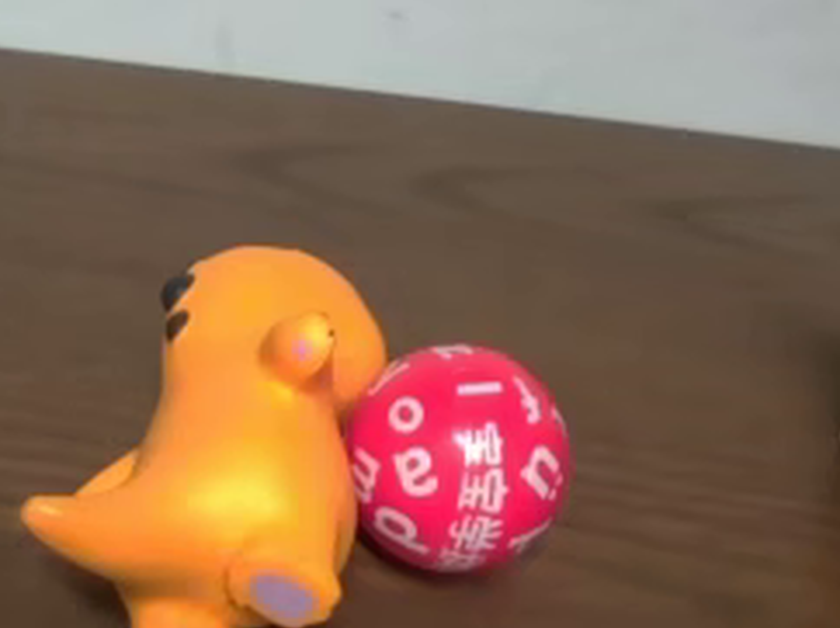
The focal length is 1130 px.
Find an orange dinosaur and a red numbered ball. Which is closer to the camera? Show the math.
Orange dinosaur: at (210, 522), depth ≈ 25.3 cm
Red numbered ball: at (459, 438), depth ≈ 29.2 cm
Comparison: 25.3 < 29.2
Answer: orange dinosaur
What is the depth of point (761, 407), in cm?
41.4
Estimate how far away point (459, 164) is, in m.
0.552
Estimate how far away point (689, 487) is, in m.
0.372
